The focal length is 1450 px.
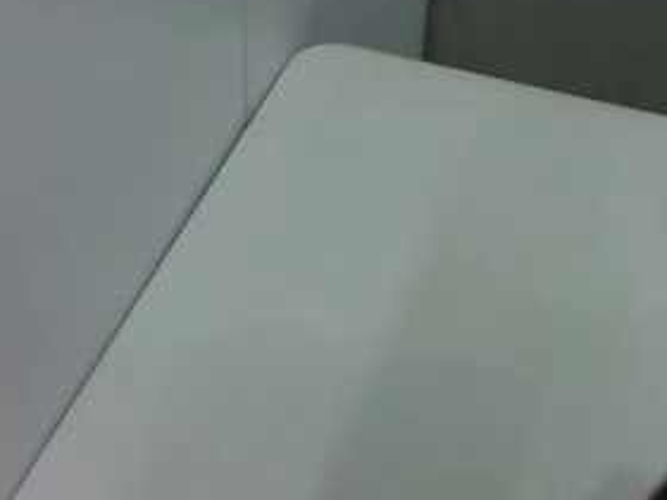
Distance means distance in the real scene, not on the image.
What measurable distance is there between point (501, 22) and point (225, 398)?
0.622 metres

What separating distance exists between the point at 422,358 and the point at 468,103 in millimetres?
186

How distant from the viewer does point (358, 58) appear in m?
0.808

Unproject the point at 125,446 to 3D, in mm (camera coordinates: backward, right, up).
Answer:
(-608, -87, -82)

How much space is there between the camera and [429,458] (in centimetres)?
61.1

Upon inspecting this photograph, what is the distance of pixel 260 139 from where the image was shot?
0.753m

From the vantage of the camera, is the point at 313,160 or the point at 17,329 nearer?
the point at 17,329

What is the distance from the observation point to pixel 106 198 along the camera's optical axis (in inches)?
23.73

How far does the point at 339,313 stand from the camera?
0.667 meters

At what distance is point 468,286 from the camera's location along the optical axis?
0.681 m

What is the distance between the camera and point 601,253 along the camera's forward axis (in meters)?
0.700

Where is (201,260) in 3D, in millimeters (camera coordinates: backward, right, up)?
(-688, -63, -5)

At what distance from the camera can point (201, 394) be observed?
0.630 metres

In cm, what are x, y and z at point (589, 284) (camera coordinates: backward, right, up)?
(-68.4, 12.0, -1.6)

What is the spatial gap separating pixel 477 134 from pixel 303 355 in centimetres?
18.1

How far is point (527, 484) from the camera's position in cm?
60.2

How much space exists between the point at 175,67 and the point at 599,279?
222mm

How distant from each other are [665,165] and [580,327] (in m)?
0.127

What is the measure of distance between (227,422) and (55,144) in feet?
0.492
